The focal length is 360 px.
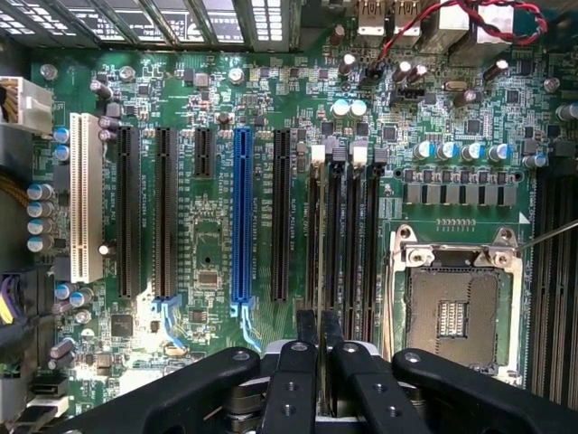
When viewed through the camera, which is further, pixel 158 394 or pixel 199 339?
pixel 199 339

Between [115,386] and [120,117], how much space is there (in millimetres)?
146

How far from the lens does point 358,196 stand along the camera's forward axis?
18.6 centimetres

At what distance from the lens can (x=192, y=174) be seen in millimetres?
190

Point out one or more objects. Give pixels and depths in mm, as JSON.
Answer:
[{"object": "motherboard", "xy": [208, 117], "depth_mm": 189}, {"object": "square metal-framed processor socket", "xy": [452, 312], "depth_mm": 194}, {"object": "ram", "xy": [318, 245], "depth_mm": 189}]

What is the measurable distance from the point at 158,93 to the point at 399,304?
0.172 meters

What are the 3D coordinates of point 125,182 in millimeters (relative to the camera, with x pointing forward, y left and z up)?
(183, 84, 20)

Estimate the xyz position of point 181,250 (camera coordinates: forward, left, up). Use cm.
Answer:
(19.2, 5.8, -1.6)

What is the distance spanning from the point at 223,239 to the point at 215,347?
0.060m

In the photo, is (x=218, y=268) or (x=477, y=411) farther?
(x=218, y=268)

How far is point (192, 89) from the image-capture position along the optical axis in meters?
0.188

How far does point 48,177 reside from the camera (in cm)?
18.8

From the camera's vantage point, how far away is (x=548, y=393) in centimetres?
19.7

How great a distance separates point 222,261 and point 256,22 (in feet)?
0.386

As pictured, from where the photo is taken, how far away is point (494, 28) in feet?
0.501

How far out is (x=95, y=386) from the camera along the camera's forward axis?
194 mm

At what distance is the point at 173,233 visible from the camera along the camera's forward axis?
0.613 ft
